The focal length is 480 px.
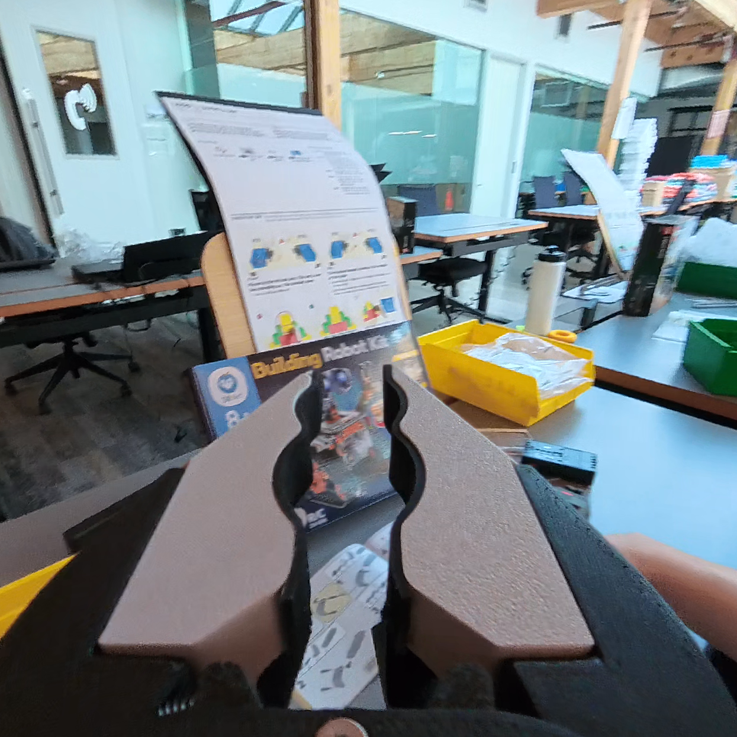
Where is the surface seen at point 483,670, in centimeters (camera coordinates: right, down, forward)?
(1.4, 3.8, 5.7)

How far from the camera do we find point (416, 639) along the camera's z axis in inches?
2.72

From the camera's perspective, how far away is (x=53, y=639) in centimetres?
6.0

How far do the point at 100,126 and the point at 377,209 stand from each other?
4.295m

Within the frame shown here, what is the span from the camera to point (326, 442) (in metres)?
0.585

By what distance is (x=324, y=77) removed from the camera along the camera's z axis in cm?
326.1

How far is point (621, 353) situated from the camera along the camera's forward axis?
3.877ft

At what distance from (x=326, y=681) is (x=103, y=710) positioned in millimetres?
430

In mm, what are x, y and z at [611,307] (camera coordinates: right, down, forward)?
(761, -183, 1550)

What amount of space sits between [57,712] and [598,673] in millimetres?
67

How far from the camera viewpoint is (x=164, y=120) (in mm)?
4428

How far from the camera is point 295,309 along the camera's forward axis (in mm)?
679

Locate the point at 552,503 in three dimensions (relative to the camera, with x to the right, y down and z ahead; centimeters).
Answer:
(3.3, 2.5, 8.5)

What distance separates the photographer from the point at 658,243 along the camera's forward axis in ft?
4.606

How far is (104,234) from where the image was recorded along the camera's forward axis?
4238 mm

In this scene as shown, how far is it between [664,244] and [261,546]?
160.7cm

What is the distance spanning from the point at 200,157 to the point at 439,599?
26.45 inches
